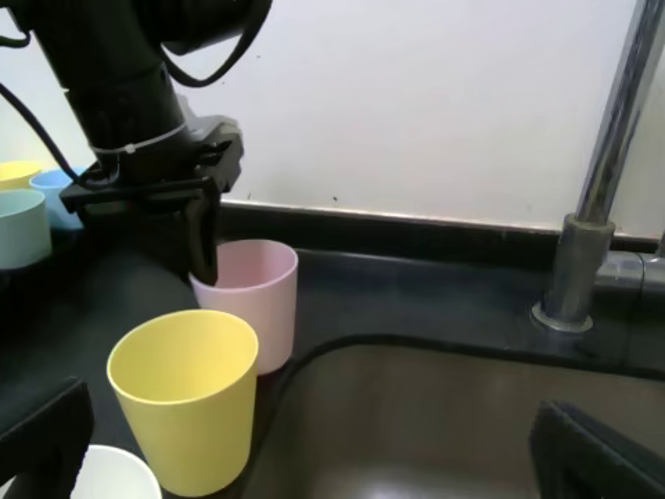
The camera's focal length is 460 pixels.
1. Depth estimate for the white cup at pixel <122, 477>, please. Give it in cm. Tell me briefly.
Roughly 24.6 centimeters.
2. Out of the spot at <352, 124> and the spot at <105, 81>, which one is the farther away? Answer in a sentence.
The spot at <352, 124> sits farther back.
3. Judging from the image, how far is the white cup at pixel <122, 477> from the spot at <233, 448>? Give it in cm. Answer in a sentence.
That's roughly 6.7 centimeters.
